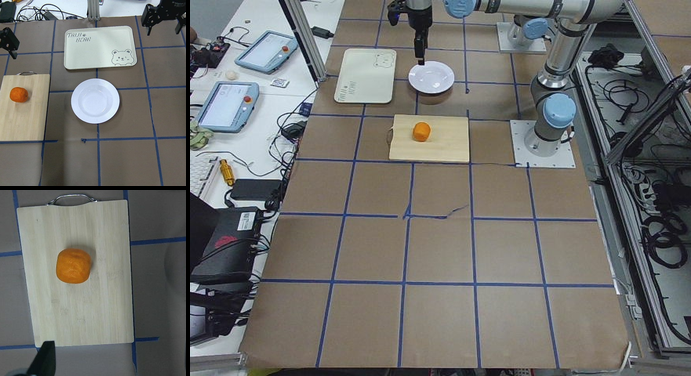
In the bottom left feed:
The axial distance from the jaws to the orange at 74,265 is 26.4 centimeters.
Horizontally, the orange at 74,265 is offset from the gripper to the left.
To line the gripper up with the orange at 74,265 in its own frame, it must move 3.8 centimeters up.
